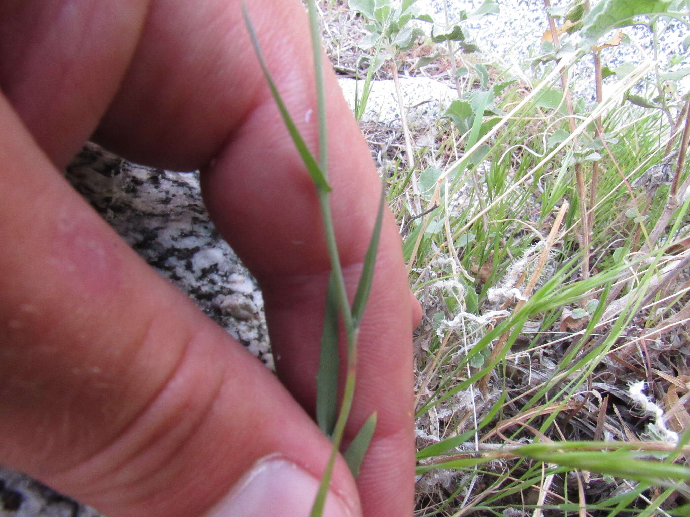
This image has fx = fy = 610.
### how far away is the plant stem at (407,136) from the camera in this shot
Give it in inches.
Depth: 10.8in.

